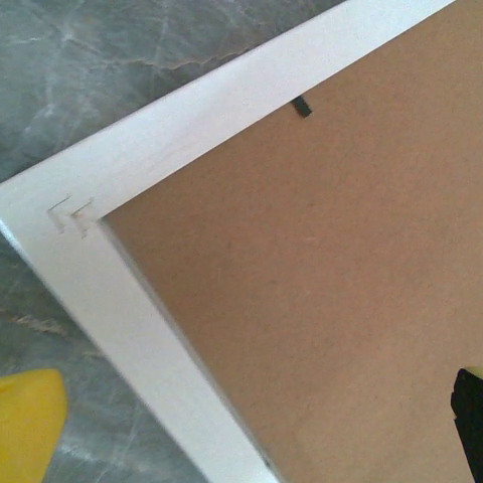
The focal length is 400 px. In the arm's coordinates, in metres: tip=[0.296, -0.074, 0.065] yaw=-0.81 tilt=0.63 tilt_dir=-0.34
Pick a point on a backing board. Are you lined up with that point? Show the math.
Backing board: at (358, 262)
Going straight down, the gripper lands at: (181, 325)
Gap right in the image ≈ 0.077 m
Gap up in the image ≈ 0.012 m
Image right, in the arm's axes = (cos(yaw), sin(yaw)) = (cos(-0.81), sin(-0.81)) = (0.689, -0.724)
Image up, in the arm's axes = (-sin(yaw), cos(yaw)) = (0.724, 0.689)
Move = gap right × image right + gap up × image up = 0.077 × (0.689, -0.724) + 0.012 × (0.724, 0.689) = (0.062, -0.047) m
New position = tip + move = (0.296, -0.074) + (0.062, -0.047) = (0.358, -0.121) m
Length of the move = √(0.062² + (-0.047)²) = 0.078 m
Lined up (within 0.02 m)? 0.078 ≥ 0.02, so no
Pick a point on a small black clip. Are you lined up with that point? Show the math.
Small black clip: at (302, 107)
Going straight down, the gripper lands at: (181, 325)
Gap right in the image ≈ 0.047 m
Gap up in the image ≈ 0.073 m
Image right, in the arm's axes = (cos(yaw), sin(yaw)) = (cos(-0.81), sin(-0.81)) = (0.689, -0.724)
Image up, in the arm's axes = (-sin(yaw), cos(yaw)) = (0.724, 0.689)
Move = gap right × image right + gap up × image up = 0.047 × (0.689, -0.724) + 0.073 × (0.724, 0.689) = (0.085, 0.016) m
New position = tip + move = (0.296, -0.074) + (0.085, 0.016) = (0.381, -0.058) m
Length of the move = √(0.085² + 0.016²) = 0.086 m
Lined up (within 0.02 m)? 0.086 ≥ 0.02, so no
